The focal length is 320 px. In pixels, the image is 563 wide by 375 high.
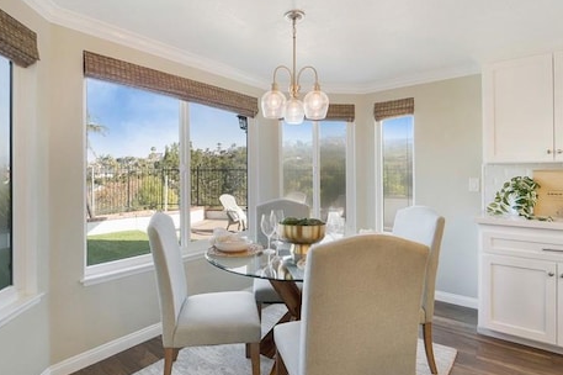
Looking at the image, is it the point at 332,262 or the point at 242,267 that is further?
the point at 242,267

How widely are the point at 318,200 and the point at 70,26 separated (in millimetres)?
2968

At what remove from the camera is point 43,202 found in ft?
6.18

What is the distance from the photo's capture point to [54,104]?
1935 millimetres

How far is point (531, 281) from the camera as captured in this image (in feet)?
8.58

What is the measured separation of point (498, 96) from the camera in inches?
115

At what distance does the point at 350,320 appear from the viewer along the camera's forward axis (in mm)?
1353

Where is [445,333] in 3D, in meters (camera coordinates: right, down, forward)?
(1.35, 1.21, 2.84)

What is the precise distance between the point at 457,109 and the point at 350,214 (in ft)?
5.18

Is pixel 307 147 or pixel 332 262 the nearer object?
pixel 332 262

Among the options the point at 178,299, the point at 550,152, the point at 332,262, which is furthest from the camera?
the point at 550,152

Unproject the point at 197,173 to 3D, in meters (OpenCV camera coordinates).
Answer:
(-0.83, -0.15, 3.04)

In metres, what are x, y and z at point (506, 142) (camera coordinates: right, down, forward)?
(1.94, -0.40, 2.92)

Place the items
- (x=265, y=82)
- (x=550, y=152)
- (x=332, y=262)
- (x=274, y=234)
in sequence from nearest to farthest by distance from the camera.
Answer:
(x=332, y=262) → (x=274, y=234) → (x=550, y=152) → (x=265, y=82)

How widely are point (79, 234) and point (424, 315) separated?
236 centimetres

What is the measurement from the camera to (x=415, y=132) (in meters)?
3.63

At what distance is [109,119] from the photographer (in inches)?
93.0

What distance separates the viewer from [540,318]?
8.50 ft

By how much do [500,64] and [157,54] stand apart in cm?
297

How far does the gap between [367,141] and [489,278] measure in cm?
184

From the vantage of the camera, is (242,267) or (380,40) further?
(380,40)

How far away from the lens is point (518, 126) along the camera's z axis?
2.87 meters

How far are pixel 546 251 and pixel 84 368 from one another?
11.2ft
